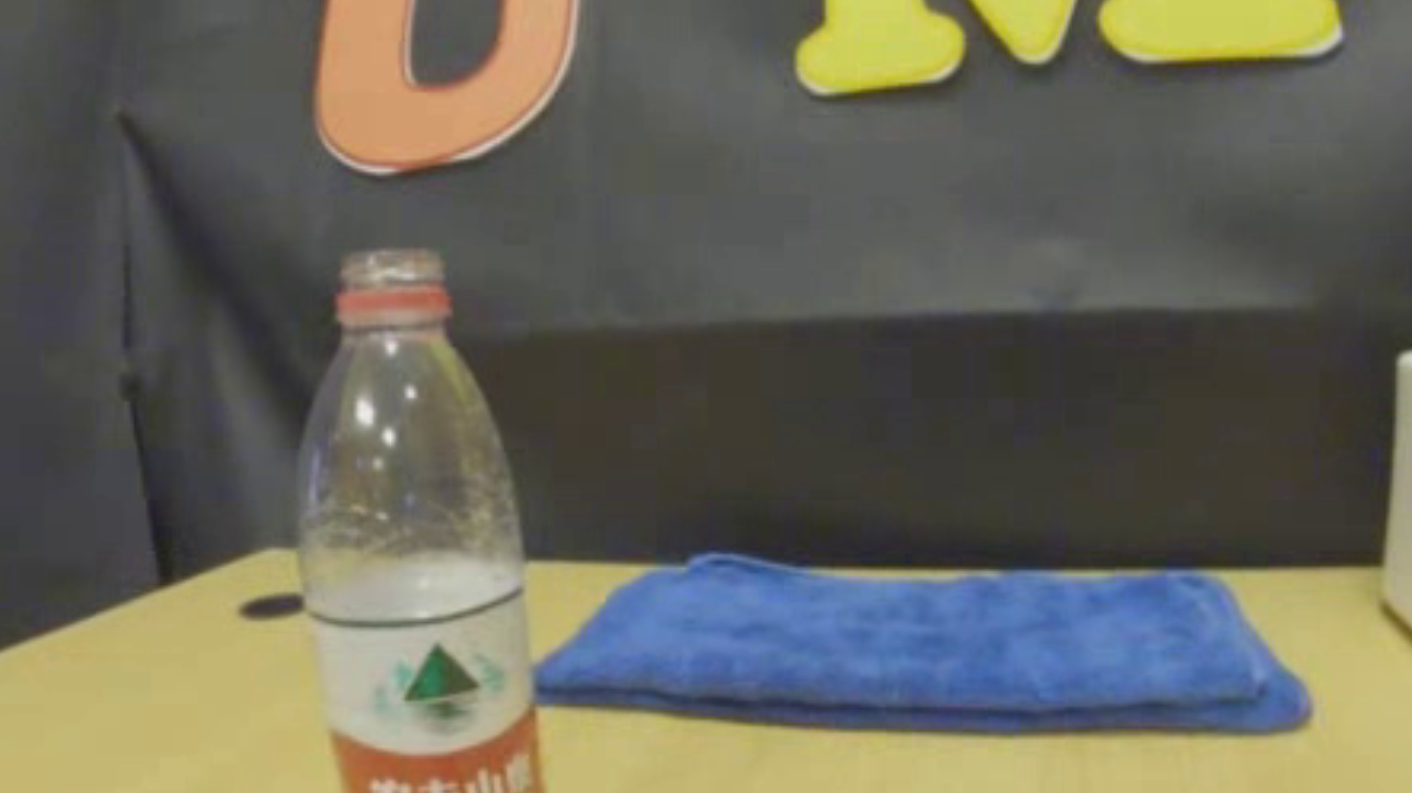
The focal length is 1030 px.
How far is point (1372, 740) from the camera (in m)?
0.37
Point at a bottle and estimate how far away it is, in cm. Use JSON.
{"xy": [403, 463], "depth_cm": 23.5}
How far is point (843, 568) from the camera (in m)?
0.71
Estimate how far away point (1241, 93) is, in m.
0.53
